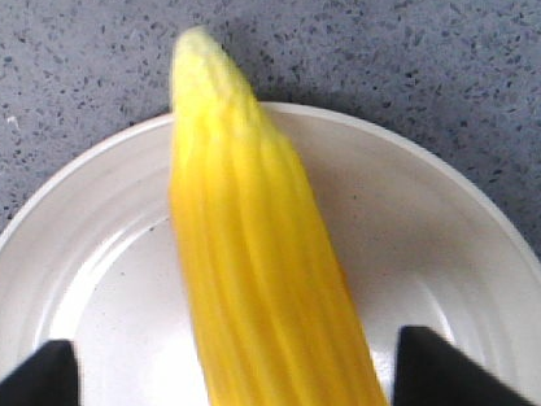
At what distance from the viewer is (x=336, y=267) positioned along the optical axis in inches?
6.00

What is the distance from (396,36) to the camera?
0.22 m

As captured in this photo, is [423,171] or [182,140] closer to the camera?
[182,140]

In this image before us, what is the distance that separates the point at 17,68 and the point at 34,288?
0.267ft

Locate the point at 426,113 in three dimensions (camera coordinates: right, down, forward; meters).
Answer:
(0.052, -0.030, 0.222)

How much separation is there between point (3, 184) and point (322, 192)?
0.12 m

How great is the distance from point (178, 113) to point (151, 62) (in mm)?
51

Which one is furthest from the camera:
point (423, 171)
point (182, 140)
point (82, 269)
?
point (82, 269)

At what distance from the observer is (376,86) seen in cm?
22.3

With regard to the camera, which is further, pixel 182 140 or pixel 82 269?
pixel 82 269

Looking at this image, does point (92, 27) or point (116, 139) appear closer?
point (116, 139)

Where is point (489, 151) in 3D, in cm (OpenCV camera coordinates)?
(7.3, -1.7, 22.2)

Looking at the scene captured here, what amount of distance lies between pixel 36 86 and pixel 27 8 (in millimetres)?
29

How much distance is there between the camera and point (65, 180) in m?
0.20

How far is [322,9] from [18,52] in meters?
0.11

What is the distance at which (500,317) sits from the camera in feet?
0.67

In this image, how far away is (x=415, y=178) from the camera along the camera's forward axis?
0.656ft

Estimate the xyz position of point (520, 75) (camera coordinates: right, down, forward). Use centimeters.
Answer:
(8.3, -4.2, 22.1)

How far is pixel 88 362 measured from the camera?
222 mm

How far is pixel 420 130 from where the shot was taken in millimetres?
222

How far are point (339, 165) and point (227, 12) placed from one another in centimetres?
7.0

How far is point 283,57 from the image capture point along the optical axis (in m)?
0.23

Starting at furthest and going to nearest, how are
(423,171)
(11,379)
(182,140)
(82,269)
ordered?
(82,269) → (423,171) → (182,140) → (11,379)
